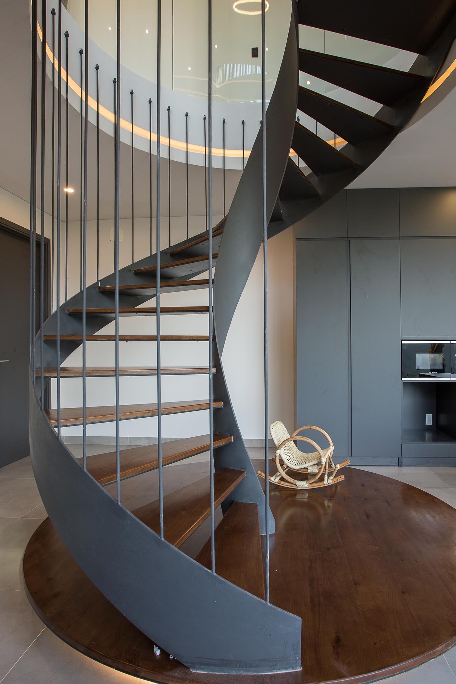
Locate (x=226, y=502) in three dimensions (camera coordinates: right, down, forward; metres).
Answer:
(-0.01, 0.88, 2.32)

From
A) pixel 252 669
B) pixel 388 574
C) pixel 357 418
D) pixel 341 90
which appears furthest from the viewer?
pixel 357 418

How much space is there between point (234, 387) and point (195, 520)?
3.41 m

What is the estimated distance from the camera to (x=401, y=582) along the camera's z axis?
1.71 metres

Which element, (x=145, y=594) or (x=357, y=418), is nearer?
(x=145, y=594)

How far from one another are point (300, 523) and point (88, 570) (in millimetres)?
1176

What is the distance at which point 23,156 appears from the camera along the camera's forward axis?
3475 mm

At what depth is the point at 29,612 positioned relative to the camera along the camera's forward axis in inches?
71.9

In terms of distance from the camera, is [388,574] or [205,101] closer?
[388,574]

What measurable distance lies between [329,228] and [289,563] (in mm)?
3126

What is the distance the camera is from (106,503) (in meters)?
1.42

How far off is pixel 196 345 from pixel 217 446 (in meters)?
2.99

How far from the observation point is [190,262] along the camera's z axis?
227cm

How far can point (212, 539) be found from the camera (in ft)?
4.17

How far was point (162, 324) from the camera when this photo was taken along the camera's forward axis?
5.03 metres

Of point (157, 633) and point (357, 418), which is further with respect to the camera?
point (357, 418)

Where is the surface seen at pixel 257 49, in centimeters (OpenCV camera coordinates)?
(27, -263, 391)

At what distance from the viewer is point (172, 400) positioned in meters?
5.12

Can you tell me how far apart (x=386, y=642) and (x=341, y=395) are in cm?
278

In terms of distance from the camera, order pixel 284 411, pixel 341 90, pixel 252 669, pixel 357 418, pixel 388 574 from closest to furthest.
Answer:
pixel 252 669 < pixel 388 574 < pixel 341 90 < pixel 357 418 < pixel 284 411

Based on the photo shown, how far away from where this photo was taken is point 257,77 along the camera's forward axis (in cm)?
383

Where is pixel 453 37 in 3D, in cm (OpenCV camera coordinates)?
(108, -145, 204)

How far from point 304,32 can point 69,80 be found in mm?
1922
